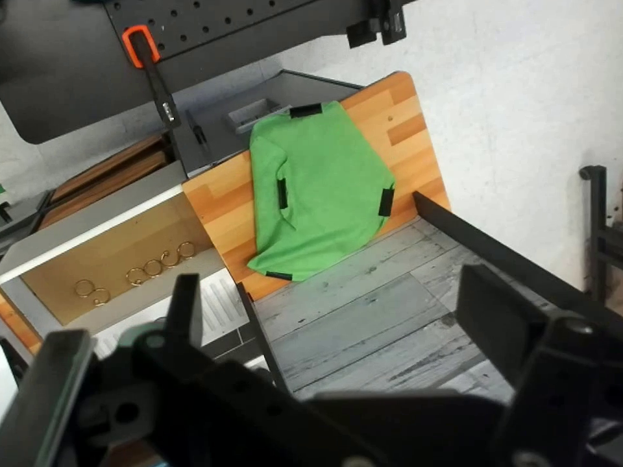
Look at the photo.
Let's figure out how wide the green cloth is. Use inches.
8.4
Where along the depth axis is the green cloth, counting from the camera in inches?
29.0
